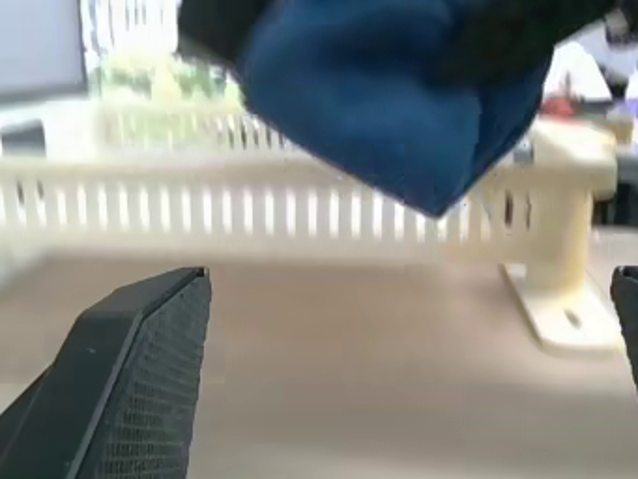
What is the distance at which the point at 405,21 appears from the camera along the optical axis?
253 mm

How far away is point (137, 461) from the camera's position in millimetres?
72

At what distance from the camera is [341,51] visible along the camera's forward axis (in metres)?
0.254

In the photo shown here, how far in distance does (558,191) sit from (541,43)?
7.3 cm

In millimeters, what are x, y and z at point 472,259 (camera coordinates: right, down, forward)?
(70, 9, 333)

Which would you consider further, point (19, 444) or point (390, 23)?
point (390, 23)

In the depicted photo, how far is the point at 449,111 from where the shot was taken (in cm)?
26.3

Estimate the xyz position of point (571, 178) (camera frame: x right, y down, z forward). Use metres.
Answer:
(0.105, -0.025, 0.304)

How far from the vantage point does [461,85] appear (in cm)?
26.4

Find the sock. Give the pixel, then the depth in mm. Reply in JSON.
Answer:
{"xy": [375, 68], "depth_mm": 258}

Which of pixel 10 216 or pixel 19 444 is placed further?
pixel 10 216

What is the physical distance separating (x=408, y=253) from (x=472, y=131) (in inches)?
3.26

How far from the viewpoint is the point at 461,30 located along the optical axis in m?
0.258

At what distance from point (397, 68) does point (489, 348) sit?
150 mm

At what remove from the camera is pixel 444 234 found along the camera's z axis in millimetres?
326

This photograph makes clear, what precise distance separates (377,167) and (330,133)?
0.021 meters

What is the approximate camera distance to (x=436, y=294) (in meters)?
0.410

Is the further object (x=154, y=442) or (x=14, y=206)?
(x=14, y=206)
